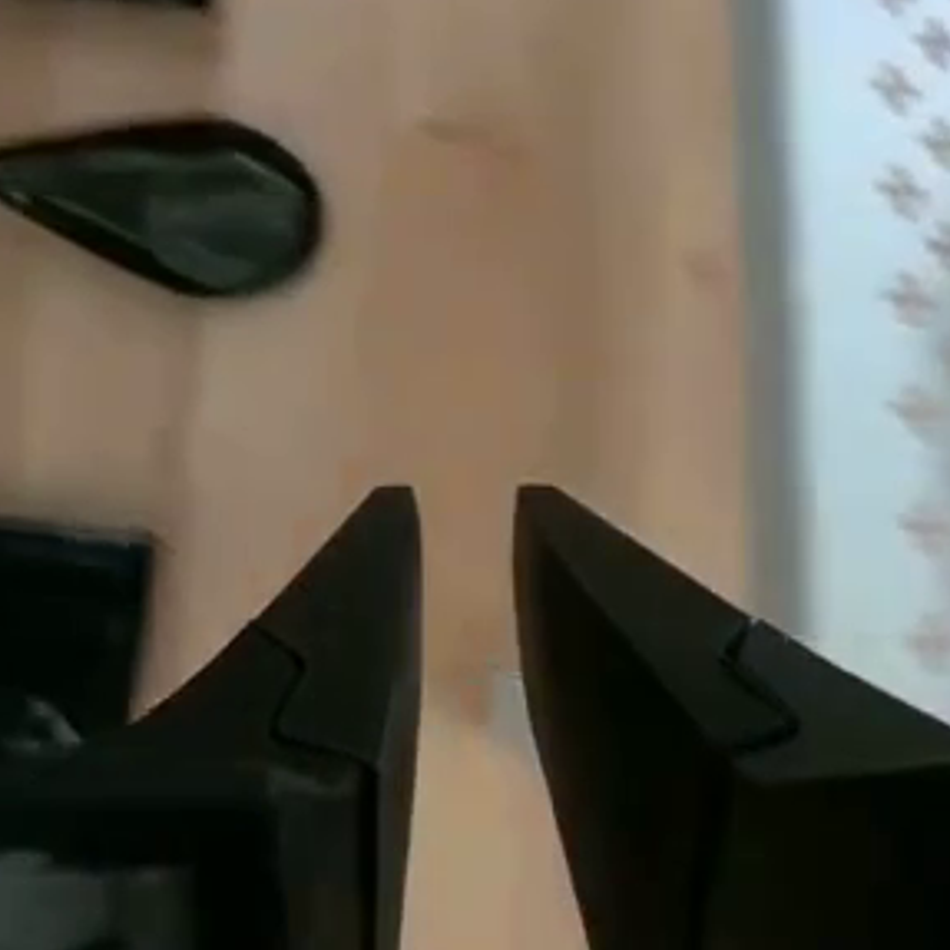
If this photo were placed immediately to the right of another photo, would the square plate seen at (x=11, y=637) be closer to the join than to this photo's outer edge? yes
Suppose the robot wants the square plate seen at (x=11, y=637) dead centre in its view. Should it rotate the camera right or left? left
